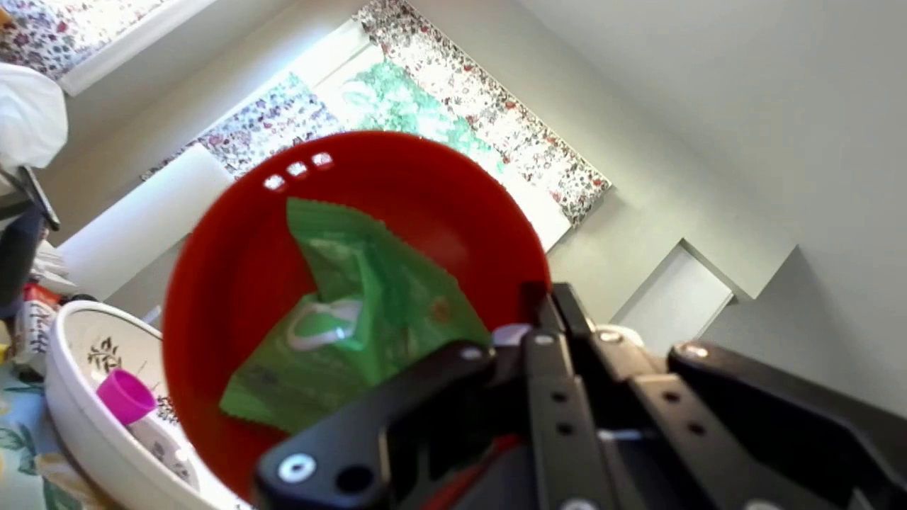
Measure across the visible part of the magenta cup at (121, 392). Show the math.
Actual span ≈ 5.3 cm
Endpoints: (106, 377), (144, 415)
Span in the image = √((144 − 106)² + (415 − 377)²) = 54 px
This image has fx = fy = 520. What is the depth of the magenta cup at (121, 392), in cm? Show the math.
Distance = focal length × actual span / span in the image = 520 × 5.3 / 54 = 51.0 cm
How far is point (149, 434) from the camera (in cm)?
58.3
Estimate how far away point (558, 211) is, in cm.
216.8
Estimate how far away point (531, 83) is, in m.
2.291
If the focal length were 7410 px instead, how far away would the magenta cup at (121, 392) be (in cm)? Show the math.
Distance = focal length × actual span / span in the image = 7410 × 5.3 / 54 = 727.3 cm
